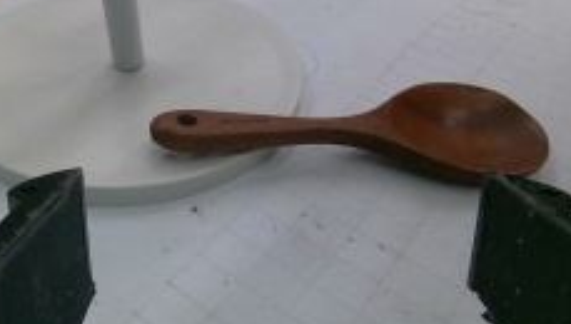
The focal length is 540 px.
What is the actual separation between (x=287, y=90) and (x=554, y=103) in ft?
0.56

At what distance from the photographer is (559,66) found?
15.51 inches

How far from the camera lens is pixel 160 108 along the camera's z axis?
29.2 centimetres

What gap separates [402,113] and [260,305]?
0.448ft

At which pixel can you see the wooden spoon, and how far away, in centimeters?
[360,128], 28.1 centimeters

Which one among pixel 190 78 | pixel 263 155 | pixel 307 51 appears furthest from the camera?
pixel 307 51

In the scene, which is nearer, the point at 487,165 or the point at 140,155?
the point at 140,155

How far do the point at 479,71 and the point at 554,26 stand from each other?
10.6 centimetres

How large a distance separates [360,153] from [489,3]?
9.02 inches

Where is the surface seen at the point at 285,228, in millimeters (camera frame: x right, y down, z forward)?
(-1, 31, 256)

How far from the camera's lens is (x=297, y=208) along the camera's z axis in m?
0.27

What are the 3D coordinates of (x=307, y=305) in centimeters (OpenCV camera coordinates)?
(0.9, 6.0, 22.7)

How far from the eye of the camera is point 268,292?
0.749ft

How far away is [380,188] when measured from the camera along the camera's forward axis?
0.28 meters

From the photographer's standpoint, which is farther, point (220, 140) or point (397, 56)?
point (397, 56)

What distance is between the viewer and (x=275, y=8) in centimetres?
40.8

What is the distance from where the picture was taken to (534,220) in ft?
0.30

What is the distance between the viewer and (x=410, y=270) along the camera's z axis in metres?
0.25
